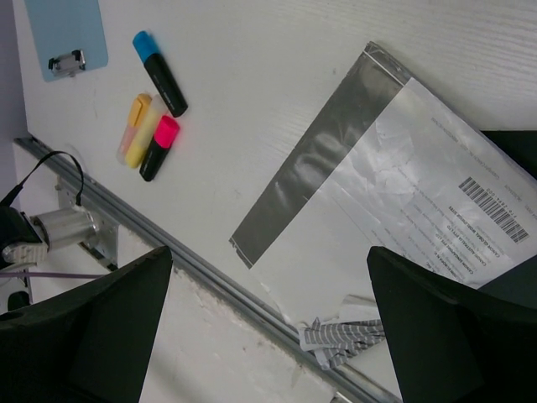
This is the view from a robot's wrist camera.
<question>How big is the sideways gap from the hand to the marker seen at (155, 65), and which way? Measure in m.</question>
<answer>left: 0.131</answer>
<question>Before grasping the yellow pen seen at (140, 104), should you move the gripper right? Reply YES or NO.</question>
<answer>NO</answer>
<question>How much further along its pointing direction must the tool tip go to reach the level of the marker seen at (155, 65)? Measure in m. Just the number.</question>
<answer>0.293</answer>
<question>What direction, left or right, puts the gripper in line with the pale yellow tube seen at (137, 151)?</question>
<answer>left</answer>
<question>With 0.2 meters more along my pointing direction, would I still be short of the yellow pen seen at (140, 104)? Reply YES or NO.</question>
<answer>YES</answer>
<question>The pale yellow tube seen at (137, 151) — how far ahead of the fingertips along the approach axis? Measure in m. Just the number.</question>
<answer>0.268</answer>
